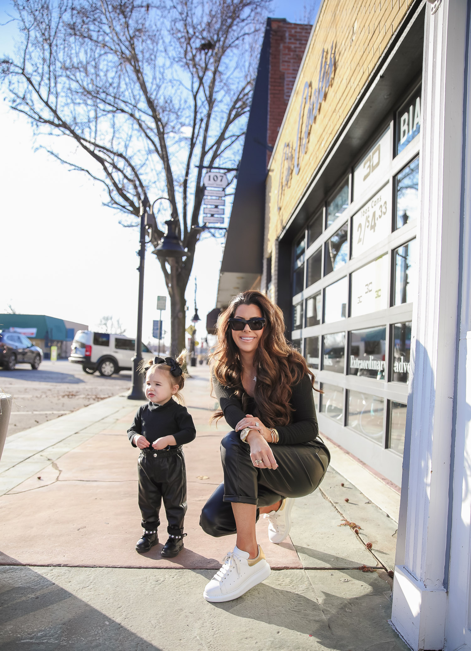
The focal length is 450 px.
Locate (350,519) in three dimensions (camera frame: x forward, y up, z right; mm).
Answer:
(2996, -1302, 775)

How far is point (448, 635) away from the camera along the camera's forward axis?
5.43 feet

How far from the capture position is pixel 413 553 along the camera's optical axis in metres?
1.79

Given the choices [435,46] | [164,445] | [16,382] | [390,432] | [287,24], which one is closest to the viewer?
[435,46]

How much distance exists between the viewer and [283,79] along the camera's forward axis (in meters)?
9.95

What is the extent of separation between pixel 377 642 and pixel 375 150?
12.7 ft

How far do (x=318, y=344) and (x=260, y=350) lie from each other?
3685 millimetres

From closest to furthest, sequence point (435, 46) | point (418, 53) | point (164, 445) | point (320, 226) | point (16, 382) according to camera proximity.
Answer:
point (435, 46) → point (164, 445) → point (418, 53) → point (320, 226) → point (16, 382)

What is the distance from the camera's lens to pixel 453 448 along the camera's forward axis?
1.72m

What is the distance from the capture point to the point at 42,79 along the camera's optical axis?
13781 millimetres

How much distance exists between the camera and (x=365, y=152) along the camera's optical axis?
14.6 ft

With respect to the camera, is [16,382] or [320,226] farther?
[16,382]

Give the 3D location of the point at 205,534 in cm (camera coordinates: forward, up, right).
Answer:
(279, -131, -19)

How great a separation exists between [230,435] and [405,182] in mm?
2586

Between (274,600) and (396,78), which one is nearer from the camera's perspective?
(274,600)

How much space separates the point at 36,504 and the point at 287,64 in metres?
10.2

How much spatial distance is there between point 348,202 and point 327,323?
145cm

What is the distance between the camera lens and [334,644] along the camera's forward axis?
5.67ft

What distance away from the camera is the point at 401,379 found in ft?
11.3

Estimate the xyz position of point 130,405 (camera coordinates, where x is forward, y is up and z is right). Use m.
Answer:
(9.03, -1.62, -2.13)

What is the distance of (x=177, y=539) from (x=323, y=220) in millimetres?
4407

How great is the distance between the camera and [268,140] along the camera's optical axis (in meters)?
10.5
